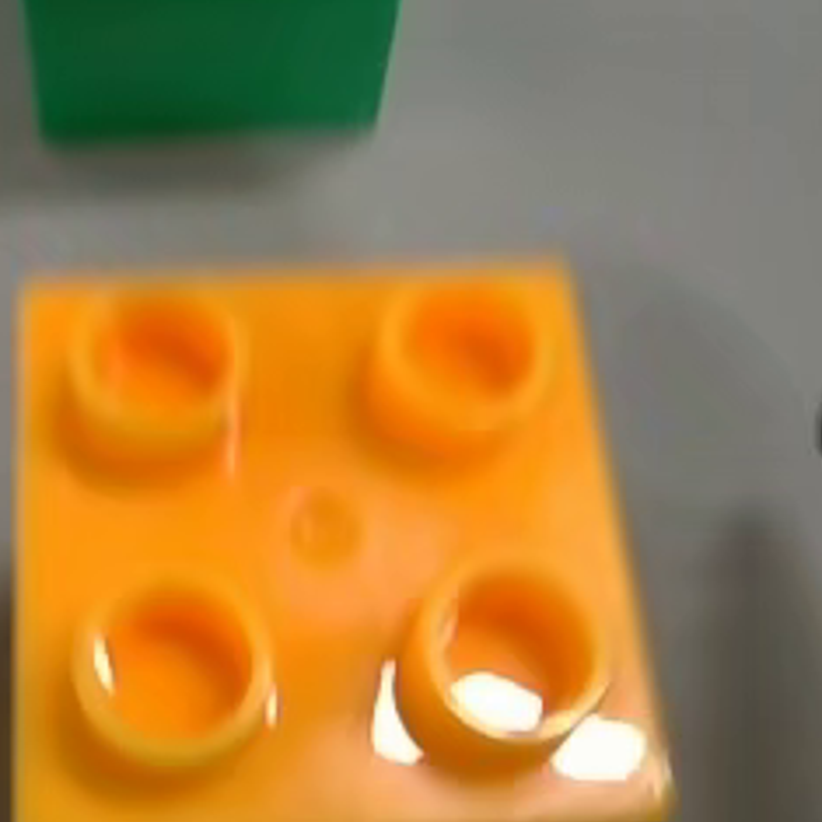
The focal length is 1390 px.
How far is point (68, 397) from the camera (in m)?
0.085
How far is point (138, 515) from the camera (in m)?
0.083
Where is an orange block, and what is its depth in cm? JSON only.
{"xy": [341, 687], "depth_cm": 7.8}
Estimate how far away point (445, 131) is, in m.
0.130
